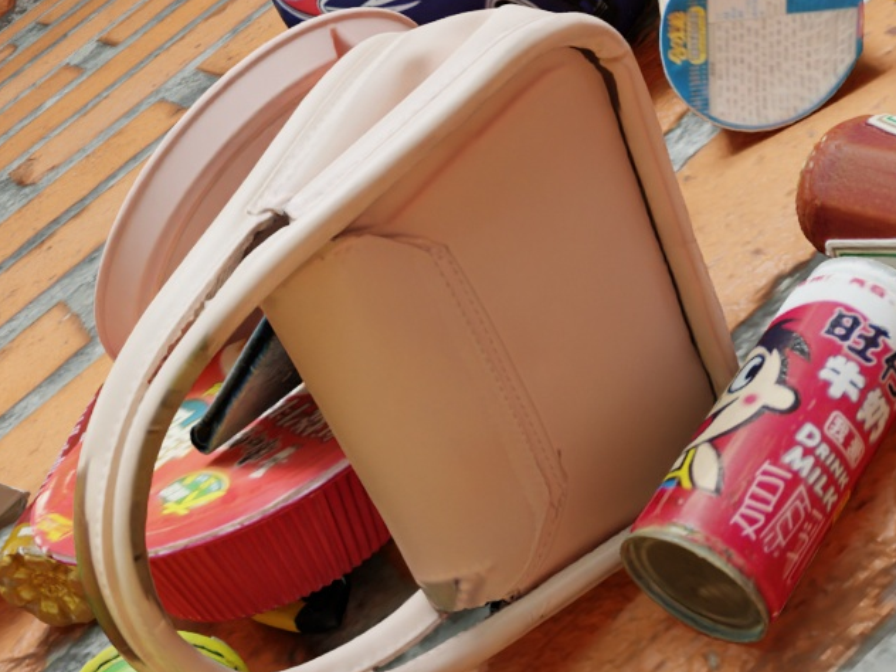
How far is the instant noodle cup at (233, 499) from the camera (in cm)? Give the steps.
Opposite edges: (38, 549), (329, 426)
Real span ≈ 14.0 cm
Apparent span = √((329 - 38)² + (549 - 426)²) = 316 px
Focal length ≈ 1300 px
Distance = focal length × real span / apparent span = 1300 × 14.0 / 316 = 57.6 cm
